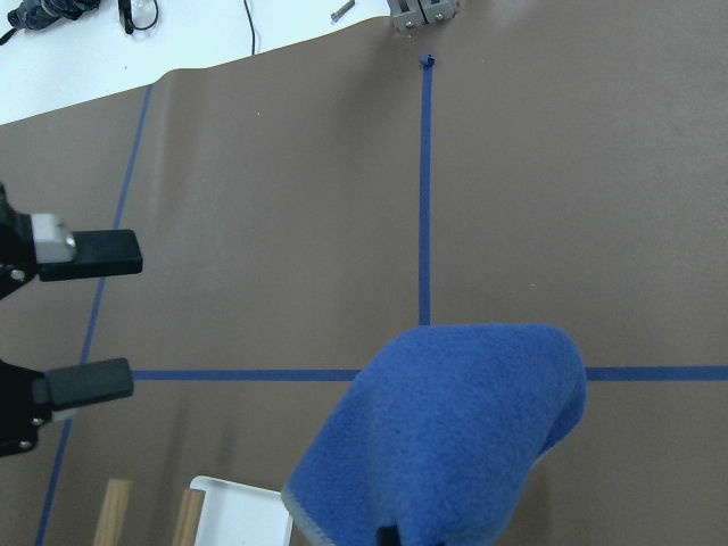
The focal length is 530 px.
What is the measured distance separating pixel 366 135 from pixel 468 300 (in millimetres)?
214

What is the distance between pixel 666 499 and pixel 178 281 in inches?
19.23

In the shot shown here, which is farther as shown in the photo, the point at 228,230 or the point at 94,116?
the point at 94,116

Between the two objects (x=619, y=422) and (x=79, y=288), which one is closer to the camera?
(x=619, y=422)

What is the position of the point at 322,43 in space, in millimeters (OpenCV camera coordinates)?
(-51, -269, 622)

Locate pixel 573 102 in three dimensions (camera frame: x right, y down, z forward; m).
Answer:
(0.186, -0.151, 0.470)

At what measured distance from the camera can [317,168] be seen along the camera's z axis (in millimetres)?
559

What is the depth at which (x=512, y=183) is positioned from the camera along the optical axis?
466 mm

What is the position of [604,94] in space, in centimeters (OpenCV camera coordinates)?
(21.0, -15.5, 46.2)

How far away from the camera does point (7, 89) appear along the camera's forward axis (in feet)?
3.592

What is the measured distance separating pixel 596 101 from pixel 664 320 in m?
0.202

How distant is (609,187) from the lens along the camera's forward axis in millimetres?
432

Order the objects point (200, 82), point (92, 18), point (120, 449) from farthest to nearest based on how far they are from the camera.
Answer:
point (92, 18)
point (200, 82)
point (120, 449)

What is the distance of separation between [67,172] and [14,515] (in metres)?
0.437

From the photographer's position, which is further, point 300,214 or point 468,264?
point 300,214

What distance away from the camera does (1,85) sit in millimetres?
1107

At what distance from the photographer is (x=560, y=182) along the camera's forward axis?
44.9 centimetres

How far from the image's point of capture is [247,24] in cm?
86.1

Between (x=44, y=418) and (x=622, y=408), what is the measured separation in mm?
353

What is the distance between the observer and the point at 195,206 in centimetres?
61.1

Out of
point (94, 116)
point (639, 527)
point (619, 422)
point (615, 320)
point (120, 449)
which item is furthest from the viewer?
point (94, 116)

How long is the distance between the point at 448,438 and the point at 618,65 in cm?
44.0

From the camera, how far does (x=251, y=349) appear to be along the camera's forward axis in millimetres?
511
